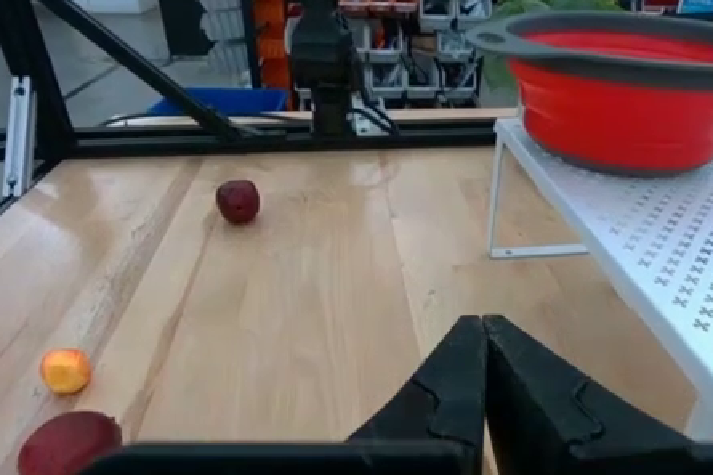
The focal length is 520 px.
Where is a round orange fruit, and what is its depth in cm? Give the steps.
Pixel: (64, 361)
Opposite edges: (65, 349), (65, 393)
Apparent size = 393 − 349 = 44 px
Physical size ≈ 3.0 cm
Distance from the camera = focal length × physical size / apparent size = 520 × 3.0 / 44 = 35.5 cm
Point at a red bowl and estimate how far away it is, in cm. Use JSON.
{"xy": [641, 84], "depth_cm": 28.5}
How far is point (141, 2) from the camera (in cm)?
503.3
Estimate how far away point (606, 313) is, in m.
0.44
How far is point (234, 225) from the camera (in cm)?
55.1
